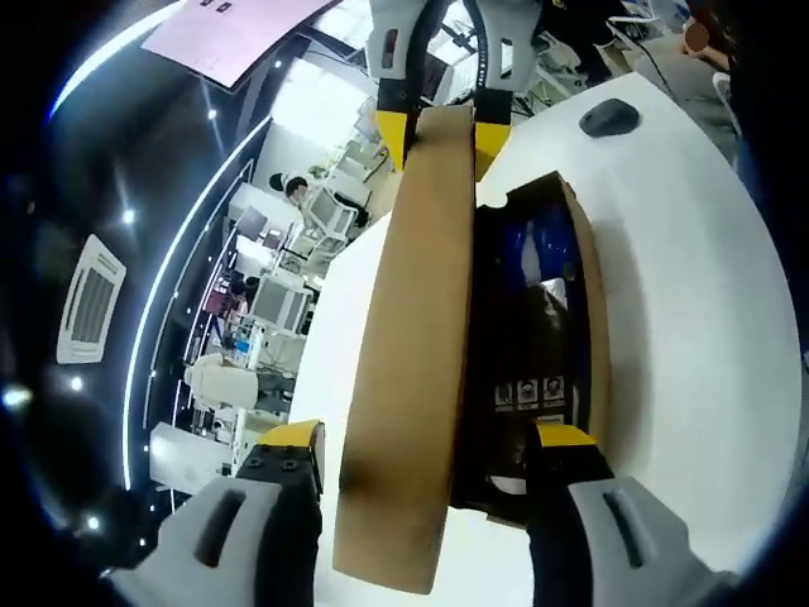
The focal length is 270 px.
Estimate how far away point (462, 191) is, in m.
0.13
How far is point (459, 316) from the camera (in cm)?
10.3
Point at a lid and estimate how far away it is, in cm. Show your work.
Pixel: (417, 354)
Endpoints: (362, 341), (465, 352)
Apparent size = sqrt((465 - 362)^2 + (352 - 341)^2) = 104 px
Physical size ≈ 4.2 cm
Depth = focal length * physical size / apparent size = 270 * 4.2 / 104 = 10.9 cm
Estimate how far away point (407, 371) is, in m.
0.10
